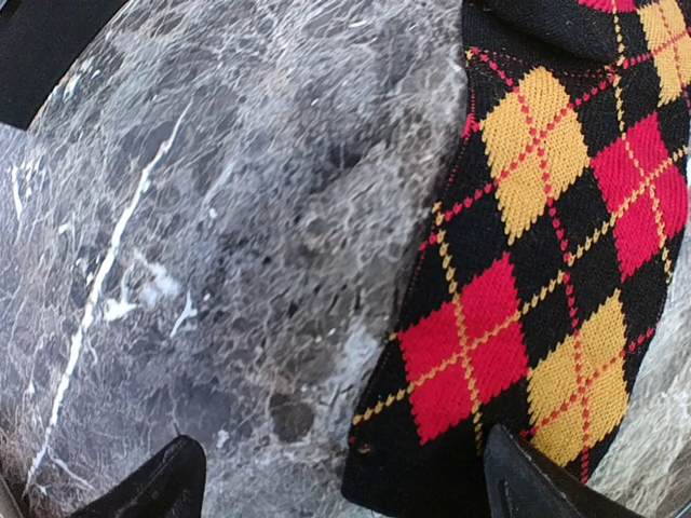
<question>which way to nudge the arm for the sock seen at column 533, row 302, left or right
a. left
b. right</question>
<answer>b</answer>
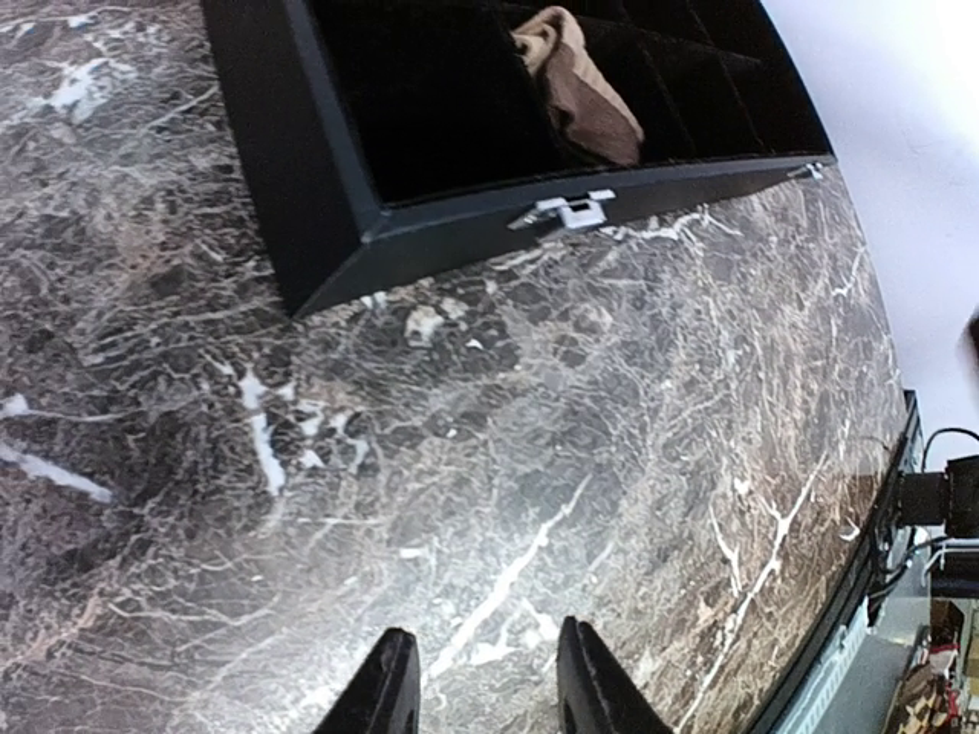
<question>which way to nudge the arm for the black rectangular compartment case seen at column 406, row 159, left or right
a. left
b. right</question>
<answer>a</answer>
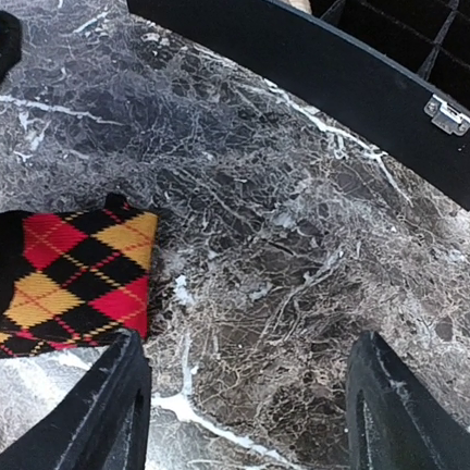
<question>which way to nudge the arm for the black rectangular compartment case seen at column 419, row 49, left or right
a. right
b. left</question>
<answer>a</answer>
